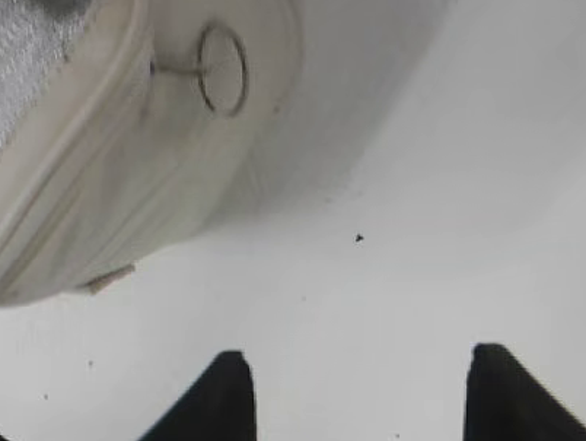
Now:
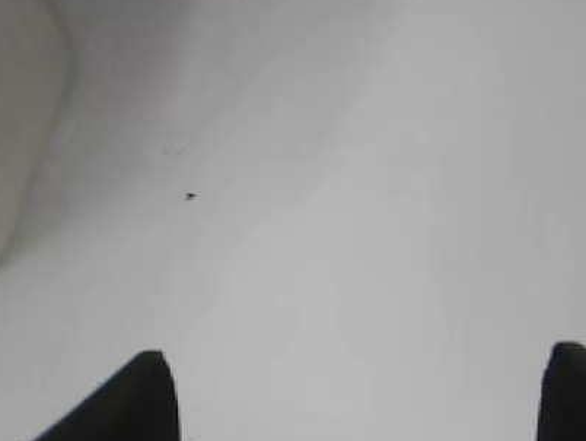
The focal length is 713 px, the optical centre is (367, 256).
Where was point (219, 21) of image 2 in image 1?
[418, 75]
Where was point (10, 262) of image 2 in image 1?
[170, 244]
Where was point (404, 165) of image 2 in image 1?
[554, 275]
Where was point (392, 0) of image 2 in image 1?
out of view
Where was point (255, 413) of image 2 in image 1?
out of view
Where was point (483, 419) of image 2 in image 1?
out of view
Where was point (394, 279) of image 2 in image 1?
hidden
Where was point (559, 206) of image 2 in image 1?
out of view
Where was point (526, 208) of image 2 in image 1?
out of view
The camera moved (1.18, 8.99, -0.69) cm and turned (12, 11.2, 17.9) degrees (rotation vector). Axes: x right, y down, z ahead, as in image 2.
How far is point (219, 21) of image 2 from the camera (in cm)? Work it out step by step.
Match in image 1: (418, 75)
Lens distortion: small
With the camera's turn undone = (418, 75) rotated by (-12, -11.2, -17.9) degrees = (246, 240)
Parallax in y = 240 - 21 = 219 px
Pixels from centre = 240 - 256 = -16 px
Depth = (focal length · move down - pixels from centre · move ahead) / parallax = (713 · 8.99 - (-16) · (-0.69)) / 219 = (6409.87 - 11.04) / 219 = 6398.83 / 219 = 29.2 cm
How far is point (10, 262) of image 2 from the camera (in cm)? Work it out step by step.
Match in image 1: (170, 244)
Lens distortion: small
With the camera's turn undone = (170, 244) rotated by (-12, -11.2, -17.9) degrees = (34, 490)
Parallax in y = 490 - 262 = 228 px
Pixels from centre = 490 - 256 = 234 px
Depth = (focal length · move down - pixels from centre · move ahead) / parallax = (713 · 8.99 - 234 · (-0.69)) / 228 = (6409.87 - (-161.46)) / 228 = 6571.33 / 228 = 28.8 cm
